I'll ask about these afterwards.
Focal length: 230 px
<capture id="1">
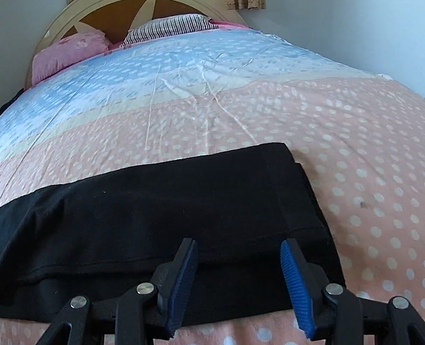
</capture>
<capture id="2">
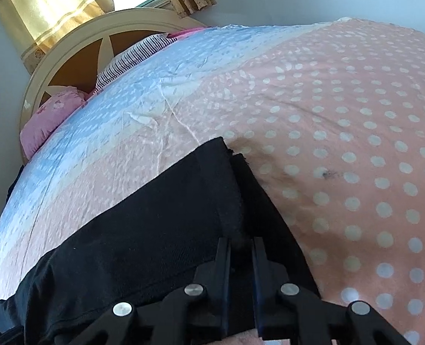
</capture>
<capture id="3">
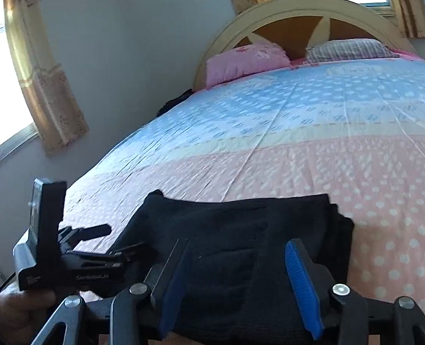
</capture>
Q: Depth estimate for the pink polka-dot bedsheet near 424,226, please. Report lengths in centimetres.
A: approx. 14.6 cm
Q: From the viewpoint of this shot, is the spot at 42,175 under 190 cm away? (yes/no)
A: yes
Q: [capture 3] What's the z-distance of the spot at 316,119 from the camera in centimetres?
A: approx. 47.2 cm
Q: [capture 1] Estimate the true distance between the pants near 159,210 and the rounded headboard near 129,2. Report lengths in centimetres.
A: approx. 186.5 cm
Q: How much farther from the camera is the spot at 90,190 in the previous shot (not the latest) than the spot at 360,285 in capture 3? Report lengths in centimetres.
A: 19.0 cm
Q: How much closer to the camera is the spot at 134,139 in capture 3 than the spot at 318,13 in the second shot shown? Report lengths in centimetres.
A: 18.2 cm
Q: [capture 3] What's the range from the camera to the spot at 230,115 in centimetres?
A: approx. 72.9 cm
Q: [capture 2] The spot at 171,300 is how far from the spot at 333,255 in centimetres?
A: approx. 9.8 cm
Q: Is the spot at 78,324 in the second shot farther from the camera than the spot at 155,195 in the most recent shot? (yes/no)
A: no
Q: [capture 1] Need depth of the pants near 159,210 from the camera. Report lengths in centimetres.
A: approx. 17.7 cm
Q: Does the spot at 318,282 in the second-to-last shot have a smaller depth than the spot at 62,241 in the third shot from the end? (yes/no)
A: yes
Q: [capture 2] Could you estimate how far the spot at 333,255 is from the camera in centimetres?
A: approx. 11.8 cm
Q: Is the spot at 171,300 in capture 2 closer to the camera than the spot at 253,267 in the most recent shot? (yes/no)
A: yes
